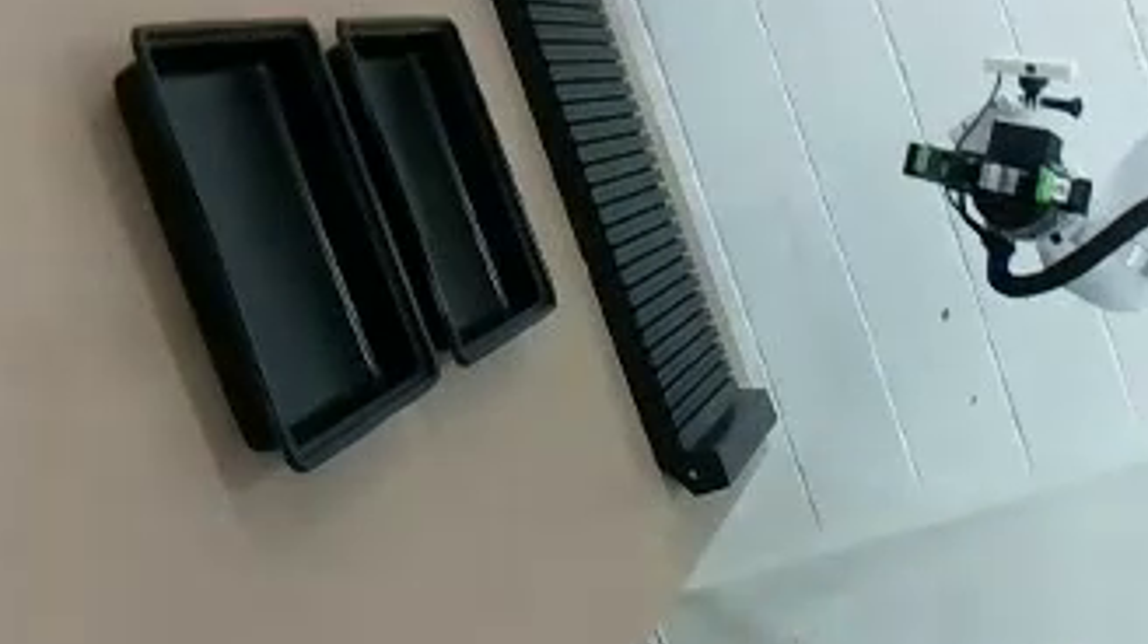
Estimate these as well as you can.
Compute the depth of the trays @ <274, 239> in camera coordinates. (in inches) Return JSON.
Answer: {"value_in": 21.5}
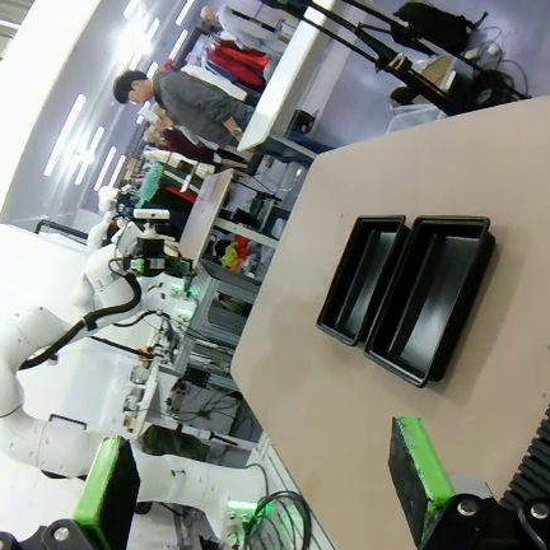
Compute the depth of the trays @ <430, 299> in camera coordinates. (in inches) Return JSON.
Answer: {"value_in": 20.8}
